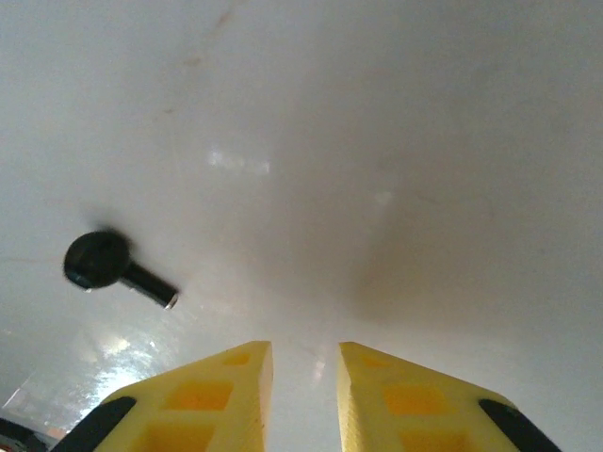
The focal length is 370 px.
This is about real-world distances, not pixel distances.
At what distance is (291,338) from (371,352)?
35 mm

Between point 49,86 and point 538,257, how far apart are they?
0.343ft

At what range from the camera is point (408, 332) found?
9.5 cm

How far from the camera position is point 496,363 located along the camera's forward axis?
9.3cm

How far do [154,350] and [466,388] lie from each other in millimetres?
119

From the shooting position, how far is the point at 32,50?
0.07m

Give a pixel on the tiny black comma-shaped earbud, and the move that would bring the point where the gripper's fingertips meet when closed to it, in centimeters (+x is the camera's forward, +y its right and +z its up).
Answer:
(98,259), offset (0.3, -5.4, 2.5)

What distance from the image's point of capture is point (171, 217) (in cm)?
9.2

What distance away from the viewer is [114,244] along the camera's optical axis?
0.326 feet

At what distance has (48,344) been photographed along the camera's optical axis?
6.85 inches

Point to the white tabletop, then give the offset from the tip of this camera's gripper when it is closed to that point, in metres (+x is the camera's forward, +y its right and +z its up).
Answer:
(424, 141), offset (-0.032, 0.020, 0.048)

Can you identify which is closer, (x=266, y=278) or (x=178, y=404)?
(x=178, y=404)

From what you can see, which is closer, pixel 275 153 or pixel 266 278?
pixel 275 153

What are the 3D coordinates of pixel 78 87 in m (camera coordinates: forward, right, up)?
(0.075, -0.045, 0.028)

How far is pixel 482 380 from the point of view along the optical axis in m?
0.10

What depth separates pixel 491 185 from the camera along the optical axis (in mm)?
64

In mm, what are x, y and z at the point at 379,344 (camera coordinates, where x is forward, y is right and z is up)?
(101, 22, -33)

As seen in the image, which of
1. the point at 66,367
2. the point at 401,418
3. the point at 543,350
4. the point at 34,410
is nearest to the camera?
the point at 401,418

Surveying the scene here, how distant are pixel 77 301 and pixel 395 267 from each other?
0.12 meters
